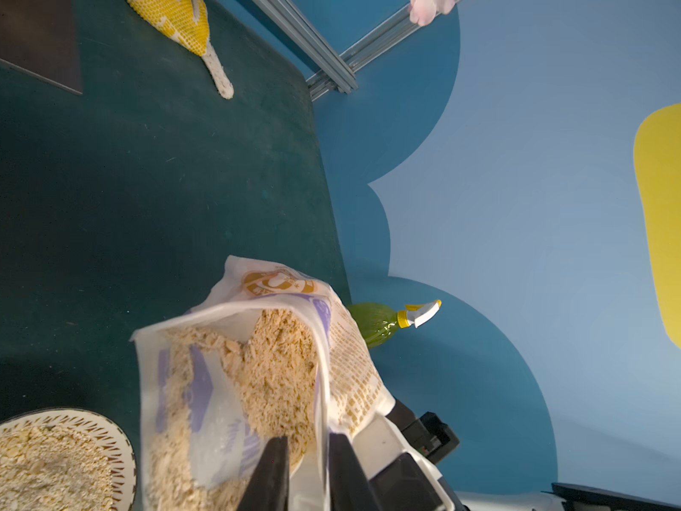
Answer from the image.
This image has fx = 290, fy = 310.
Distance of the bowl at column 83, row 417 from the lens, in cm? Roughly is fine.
About 17 centimetres
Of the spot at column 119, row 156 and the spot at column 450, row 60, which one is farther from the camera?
The spot at column 450, row 60
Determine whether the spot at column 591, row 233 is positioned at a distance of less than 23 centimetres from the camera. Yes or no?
No
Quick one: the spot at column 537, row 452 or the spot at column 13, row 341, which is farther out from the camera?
The spot at column 537, row 452
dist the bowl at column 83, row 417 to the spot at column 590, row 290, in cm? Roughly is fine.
About 72 centimetres
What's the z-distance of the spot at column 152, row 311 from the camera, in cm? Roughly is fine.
About 27 centimetres
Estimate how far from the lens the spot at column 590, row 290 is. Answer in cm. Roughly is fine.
About 55 centimetres
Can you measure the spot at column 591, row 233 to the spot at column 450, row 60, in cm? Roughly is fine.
About 39 centimetres
